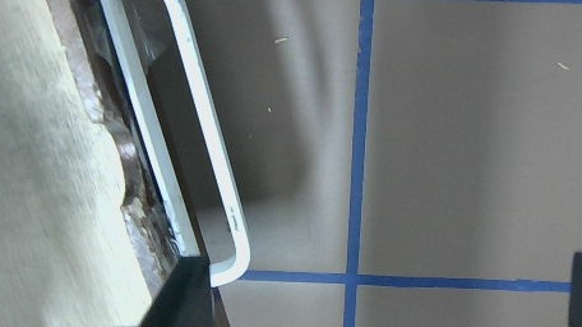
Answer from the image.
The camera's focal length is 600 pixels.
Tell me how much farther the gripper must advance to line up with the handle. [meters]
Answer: 0.148
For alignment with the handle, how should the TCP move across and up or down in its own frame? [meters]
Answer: left 0.079 and down 0.074
